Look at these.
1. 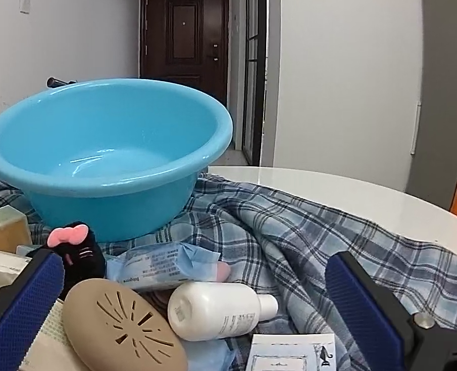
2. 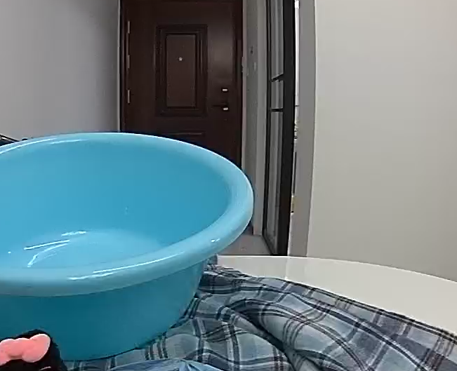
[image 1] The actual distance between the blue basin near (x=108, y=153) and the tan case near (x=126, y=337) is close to 380 mm.
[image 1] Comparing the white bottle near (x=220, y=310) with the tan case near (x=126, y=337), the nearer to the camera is the tan case.
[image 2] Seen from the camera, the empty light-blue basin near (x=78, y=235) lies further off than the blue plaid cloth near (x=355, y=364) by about 203 mm.
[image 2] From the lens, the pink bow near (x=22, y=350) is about 185 mm away.
